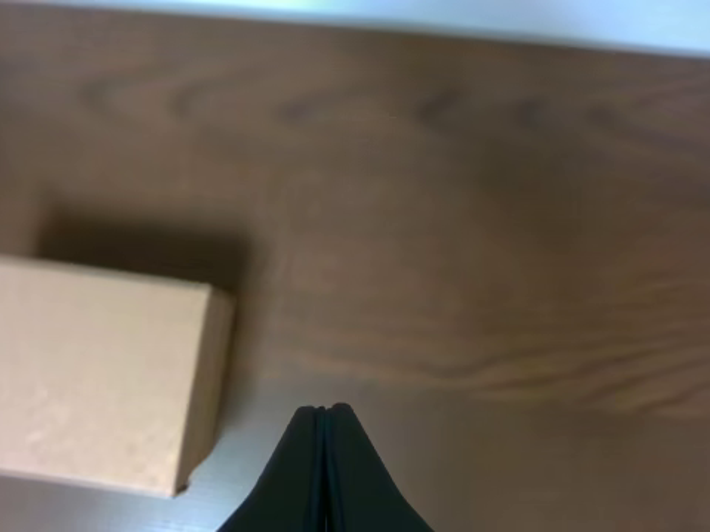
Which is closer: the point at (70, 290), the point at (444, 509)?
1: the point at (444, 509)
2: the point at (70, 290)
2: the point at (70, 290)
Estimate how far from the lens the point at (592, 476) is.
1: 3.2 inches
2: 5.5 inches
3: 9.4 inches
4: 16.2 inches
4: 16.2 inches
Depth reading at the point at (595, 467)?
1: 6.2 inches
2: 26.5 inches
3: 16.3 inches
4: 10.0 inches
3: 16.3 inches
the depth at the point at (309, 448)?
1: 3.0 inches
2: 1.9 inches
1: 3.0 inches
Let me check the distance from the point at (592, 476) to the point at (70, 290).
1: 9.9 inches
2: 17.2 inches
2: 17.2 inches
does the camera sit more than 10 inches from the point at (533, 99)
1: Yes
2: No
1: Yes
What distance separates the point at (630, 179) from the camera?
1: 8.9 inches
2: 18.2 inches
2: 18.2 inches
